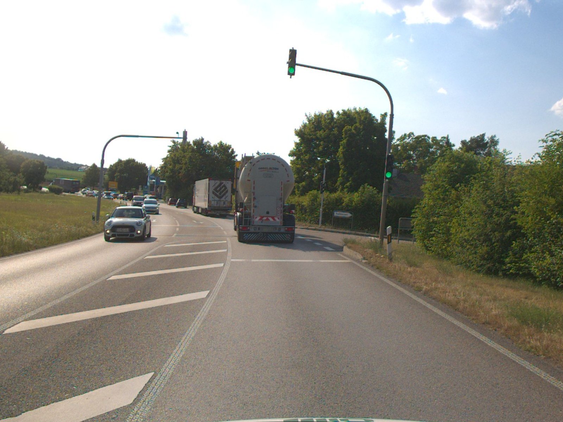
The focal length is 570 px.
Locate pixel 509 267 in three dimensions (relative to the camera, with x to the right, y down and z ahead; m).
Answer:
(5.54, 1.32, 13.67)

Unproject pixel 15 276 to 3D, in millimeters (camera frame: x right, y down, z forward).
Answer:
(-5708, 1332, 12385)

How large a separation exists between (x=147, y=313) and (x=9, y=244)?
12.4 m

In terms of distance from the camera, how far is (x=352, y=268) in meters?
14.7

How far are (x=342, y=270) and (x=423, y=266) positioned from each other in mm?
2559

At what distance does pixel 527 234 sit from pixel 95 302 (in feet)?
32.1

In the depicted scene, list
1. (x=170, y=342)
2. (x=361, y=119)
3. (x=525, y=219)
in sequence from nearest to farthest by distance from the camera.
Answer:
(x=170, y=342) < (x=525, y=219) < (x=361, y=119)

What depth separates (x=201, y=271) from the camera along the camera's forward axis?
13723 millimetres

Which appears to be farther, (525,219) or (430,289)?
(525,219)

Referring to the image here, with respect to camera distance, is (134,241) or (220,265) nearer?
(220,265)

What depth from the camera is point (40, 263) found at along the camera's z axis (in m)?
15.2

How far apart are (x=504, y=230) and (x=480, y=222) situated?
2.21ft

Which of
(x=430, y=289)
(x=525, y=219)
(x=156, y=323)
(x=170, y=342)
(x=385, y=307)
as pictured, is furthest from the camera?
(x=525, y=219)

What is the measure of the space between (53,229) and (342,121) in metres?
33.5

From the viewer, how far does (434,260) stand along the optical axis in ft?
54.3

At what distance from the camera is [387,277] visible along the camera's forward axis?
13.1 metres

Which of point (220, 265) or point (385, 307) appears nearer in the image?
point (385, 307)

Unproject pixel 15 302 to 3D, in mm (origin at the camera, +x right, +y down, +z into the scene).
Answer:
(-4155, 1359, 9019)

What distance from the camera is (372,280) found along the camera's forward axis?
12311 millimetres

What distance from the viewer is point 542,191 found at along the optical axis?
12687 mm

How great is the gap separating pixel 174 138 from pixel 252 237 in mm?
14245

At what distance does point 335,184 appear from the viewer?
49.1m

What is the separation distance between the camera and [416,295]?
405 inches
